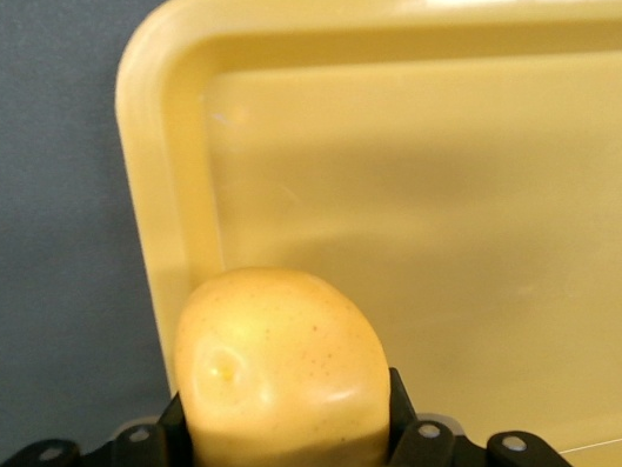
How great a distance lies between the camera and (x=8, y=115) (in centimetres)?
16.9

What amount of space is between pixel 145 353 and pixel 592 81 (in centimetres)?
23.3

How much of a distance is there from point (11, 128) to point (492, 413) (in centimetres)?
25.9

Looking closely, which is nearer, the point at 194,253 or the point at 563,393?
the point at 194,253

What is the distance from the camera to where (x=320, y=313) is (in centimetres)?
12.4

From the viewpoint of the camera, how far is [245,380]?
113 millimetres

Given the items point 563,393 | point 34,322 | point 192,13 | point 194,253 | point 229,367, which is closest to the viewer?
point 229,367

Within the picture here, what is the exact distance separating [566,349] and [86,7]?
269mm

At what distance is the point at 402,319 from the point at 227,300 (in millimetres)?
111

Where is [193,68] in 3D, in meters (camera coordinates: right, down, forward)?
(-0.040, -0.056, 0.157)

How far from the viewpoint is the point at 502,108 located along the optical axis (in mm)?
194

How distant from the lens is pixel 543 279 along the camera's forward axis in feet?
0.728

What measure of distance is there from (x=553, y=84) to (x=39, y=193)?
0.217m

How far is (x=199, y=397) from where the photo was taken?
0.383 ft

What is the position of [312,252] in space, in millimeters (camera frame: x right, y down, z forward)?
(1, 8, 196)

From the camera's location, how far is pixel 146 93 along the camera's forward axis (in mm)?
147

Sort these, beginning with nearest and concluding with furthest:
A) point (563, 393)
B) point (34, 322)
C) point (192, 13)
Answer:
point (192, 13), point (34, 322), point (563, 393)

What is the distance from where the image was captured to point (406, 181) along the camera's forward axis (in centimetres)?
19.5

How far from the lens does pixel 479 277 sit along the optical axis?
0.215 m

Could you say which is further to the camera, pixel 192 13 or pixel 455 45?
pixel 455 45

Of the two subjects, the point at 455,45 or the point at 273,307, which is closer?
the point at 273,307

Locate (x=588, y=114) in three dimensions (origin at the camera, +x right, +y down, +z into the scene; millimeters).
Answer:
(126, -54, 201)

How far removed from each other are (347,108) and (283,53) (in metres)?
0.033
